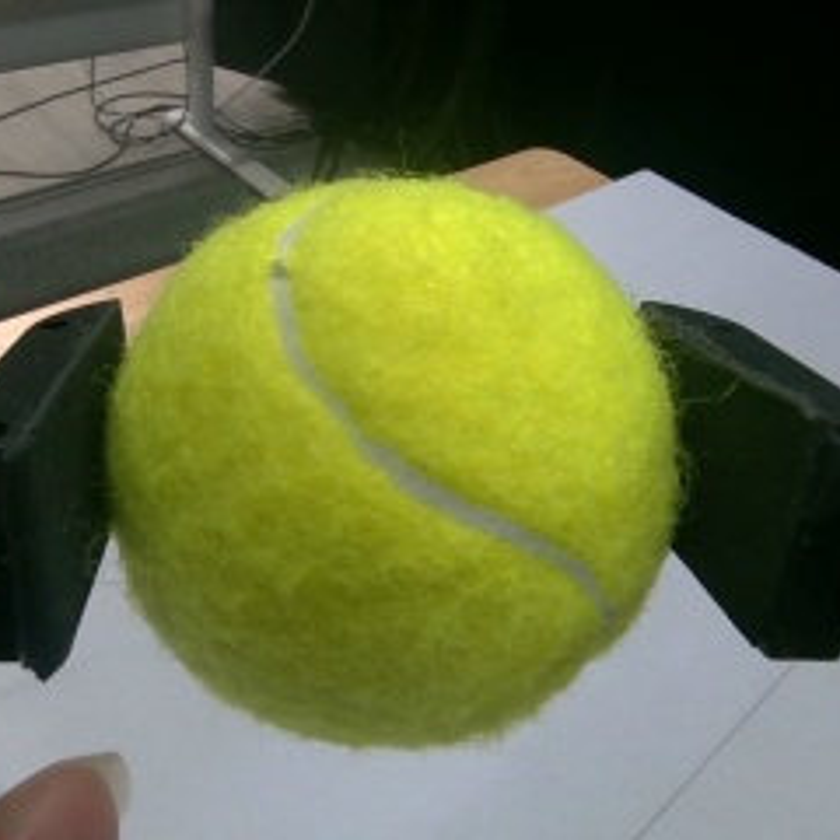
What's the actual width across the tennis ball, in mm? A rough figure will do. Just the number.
65
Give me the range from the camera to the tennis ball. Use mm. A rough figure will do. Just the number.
73
